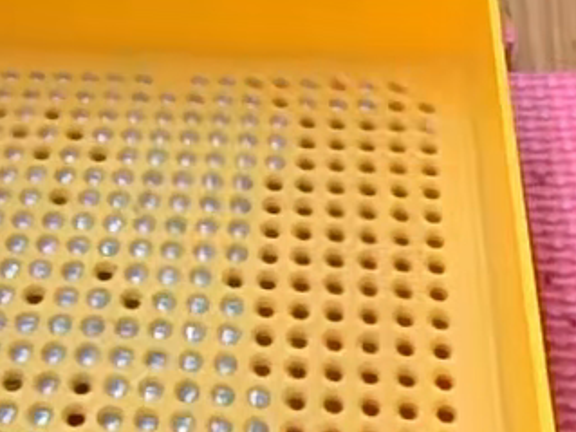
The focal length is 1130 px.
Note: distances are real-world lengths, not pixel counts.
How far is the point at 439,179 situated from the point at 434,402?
0.06 meters

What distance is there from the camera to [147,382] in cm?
22.6

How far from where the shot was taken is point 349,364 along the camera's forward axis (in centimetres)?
23.1

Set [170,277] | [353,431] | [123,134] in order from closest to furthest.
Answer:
[353,431]
[170,277]
[123,134]

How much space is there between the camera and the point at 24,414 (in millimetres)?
221

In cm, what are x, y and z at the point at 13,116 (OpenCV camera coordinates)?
(-6.9, -2.5, 27.7)

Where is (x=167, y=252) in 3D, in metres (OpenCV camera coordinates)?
(-0.026, 0.008, 0.248)

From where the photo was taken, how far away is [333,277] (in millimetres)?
244

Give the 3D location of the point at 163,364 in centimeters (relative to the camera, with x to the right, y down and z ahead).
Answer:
(-2.5, 2.9, 22.8)

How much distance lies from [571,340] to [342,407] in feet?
0.18

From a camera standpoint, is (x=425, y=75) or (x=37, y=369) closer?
(x=37, y=369)

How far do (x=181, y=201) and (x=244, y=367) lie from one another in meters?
0.05

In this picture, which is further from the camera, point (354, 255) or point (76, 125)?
point (76, 125)

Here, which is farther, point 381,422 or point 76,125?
point 76,125

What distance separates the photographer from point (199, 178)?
263 millimetres

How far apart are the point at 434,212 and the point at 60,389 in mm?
91

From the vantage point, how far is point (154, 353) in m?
0.23

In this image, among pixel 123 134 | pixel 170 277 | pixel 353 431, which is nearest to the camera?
pixel 353 431

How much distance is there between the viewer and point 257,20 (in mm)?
280

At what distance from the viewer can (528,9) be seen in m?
0.34

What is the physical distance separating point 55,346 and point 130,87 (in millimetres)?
79

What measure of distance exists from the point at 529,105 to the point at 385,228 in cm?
6.5

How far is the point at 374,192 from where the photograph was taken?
0.855ft
